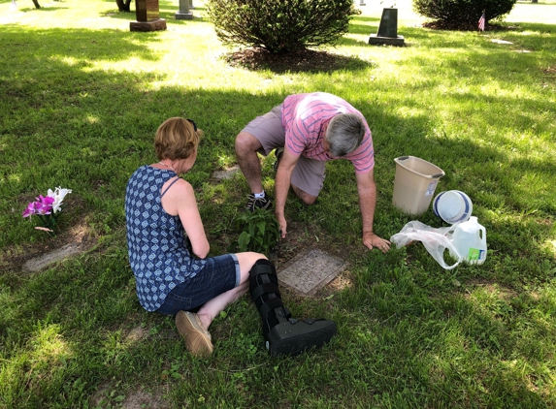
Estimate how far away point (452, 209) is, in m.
3.029
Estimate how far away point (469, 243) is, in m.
2.662
